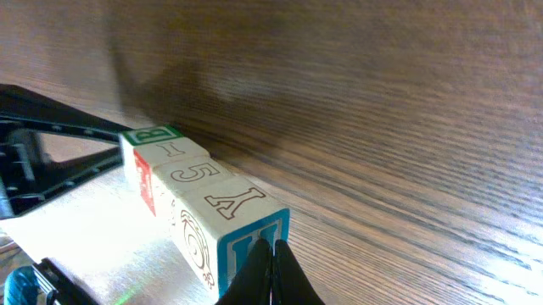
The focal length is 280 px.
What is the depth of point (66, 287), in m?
0.45
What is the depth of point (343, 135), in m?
0.12
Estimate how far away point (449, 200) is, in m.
0.10
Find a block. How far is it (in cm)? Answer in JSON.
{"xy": [155, 146], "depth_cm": 14.8}
